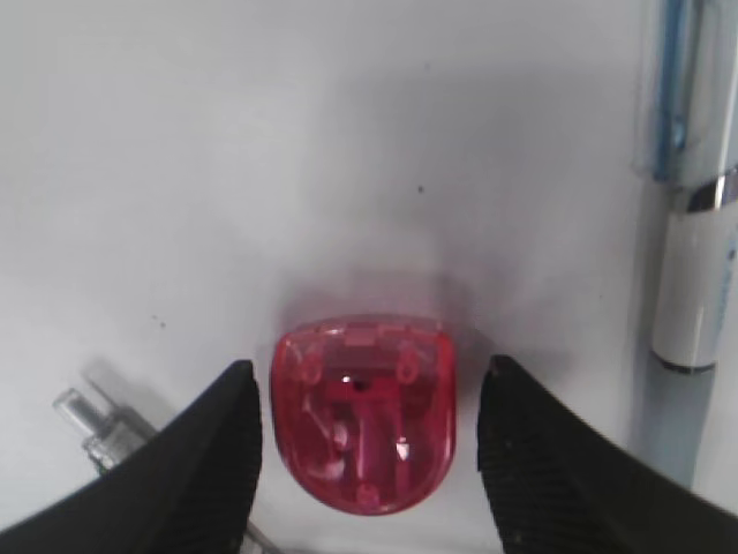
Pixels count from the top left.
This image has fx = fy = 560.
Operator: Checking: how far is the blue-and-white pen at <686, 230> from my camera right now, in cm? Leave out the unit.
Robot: 10.0
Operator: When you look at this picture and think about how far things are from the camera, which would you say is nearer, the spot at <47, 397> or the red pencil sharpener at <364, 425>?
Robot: red pencil sharpener at <364, 425>
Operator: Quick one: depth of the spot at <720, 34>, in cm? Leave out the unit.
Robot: 8.5
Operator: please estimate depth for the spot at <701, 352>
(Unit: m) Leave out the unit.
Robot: 0.106
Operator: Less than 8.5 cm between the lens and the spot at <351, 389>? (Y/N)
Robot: N.
